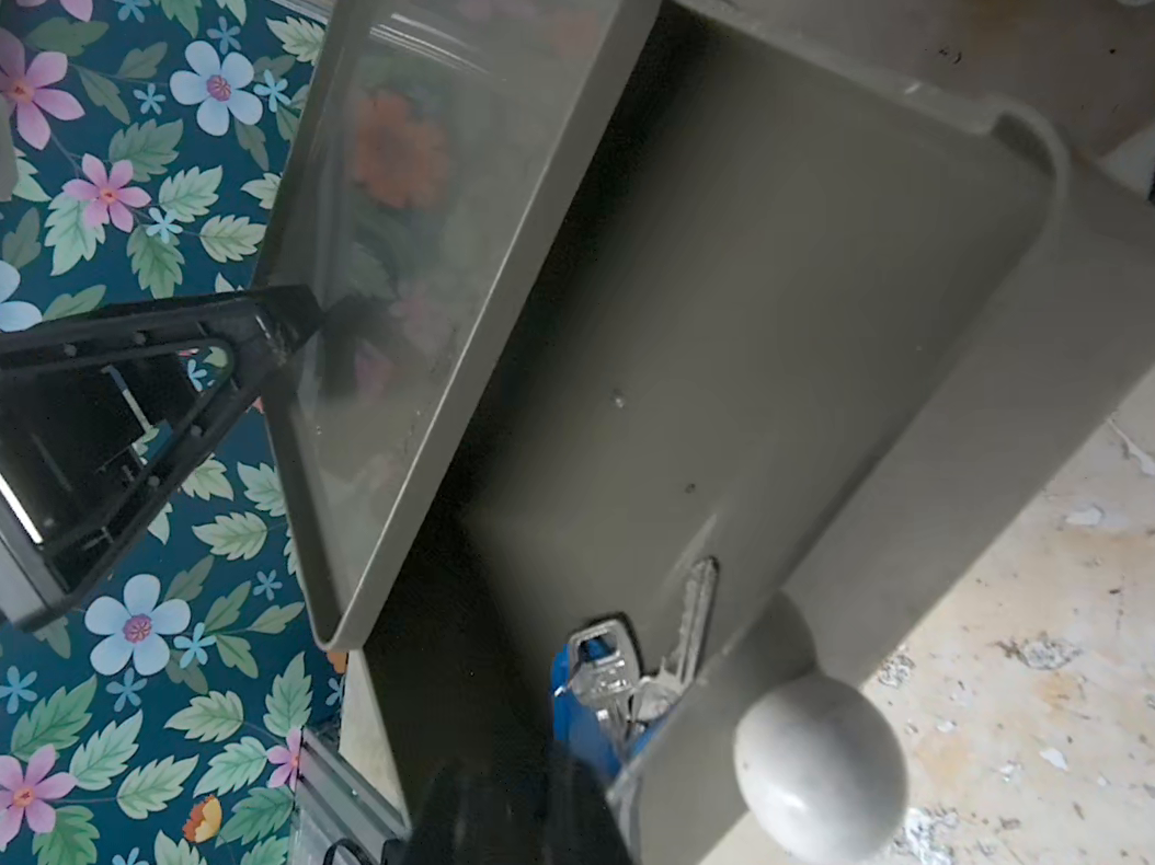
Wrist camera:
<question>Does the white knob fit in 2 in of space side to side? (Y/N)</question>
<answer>Y</answer>
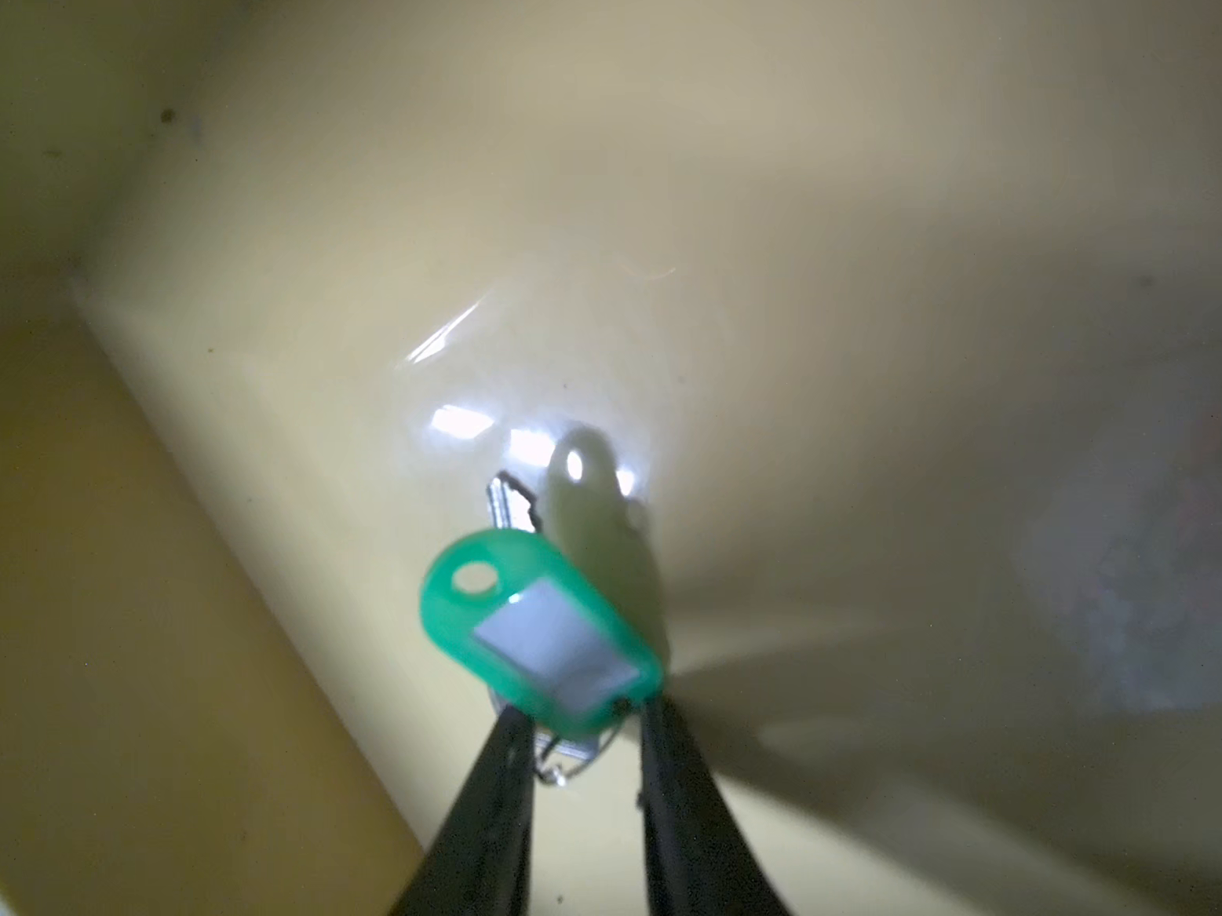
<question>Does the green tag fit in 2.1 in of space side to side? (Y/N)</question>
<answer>Y</answer>
